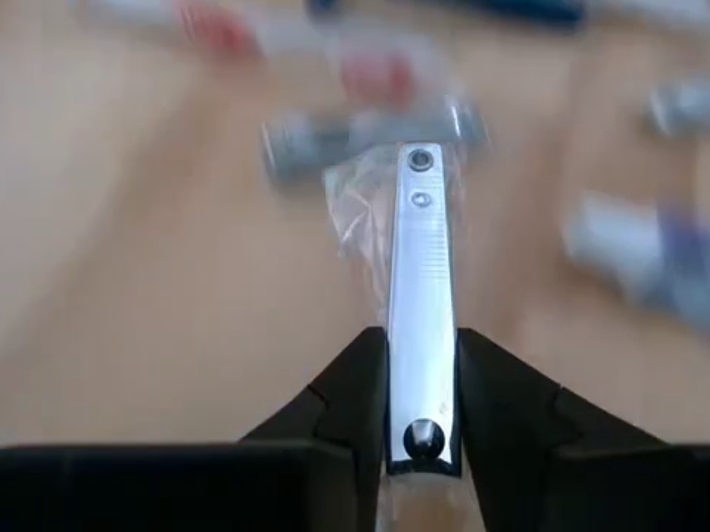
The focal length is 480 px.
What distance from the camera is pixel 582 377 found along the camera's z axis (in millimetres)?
138

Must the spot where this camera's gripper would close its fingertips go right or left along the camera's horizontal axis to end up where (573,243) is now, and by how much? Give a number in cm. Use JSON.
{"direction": "right", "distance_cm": 5.8}

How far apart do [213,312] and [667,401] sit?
5.46 inches

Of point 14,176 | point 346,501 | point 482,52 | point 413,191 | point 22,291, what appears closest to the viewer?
point 346,501

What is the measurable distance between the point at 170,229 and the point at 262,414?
0.072m

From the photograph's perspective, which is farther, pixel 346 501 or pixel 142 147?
pixel 142 147

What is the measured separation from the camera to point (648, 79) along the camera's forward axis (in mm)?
191

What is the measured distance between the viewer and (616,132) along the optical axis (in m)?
0.179

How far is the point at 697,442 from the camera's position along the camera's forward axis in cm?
13.3

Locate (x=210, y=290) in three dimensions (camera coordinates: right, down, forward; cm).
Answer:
(-4.6, 0.8, 15.5)

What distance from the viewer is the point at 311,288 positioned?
15.4cm

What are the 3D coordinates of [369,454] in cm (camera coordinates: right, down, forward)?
(0.2, 2.9, 7.2)

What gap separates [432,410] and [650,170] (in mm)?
138

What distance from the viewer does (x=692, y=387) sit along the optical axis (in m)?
0.136

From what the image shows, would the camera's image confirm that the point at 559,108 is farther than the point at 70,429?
Yes

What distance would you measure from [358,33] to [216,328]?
5.53 inches

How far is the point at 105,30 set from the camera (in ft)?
0.700

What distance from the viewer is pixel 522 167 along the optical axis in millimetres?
173

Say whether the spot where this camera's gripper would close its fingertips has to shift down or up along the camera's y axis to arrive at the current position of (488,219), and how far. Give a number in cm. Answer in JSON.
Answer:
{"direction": "up", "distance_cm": 3.6}

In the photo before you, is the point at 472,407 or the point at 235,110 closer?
the point at 472,407

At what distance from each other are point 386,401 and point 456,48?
0.166 meters

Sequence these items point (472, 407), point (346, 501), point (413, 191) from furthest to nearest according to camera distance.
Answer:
1. point (413, 191)
2. point (472, 407)
3. point (346, 501)

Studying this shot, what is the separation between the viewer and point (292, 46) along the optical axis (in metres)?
0.205

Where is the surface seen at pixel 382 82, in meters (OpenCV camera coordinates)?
(0.011, -0.074, 0.193)

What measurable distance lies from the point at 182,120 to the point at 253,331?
0.306 feet

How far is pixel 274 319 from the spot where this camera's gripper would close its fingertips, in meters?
0.058

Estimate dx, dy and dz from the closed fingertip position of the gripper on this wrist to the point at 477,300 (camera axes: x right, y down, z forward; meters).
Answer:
(0.024, -0.009, 0.042)
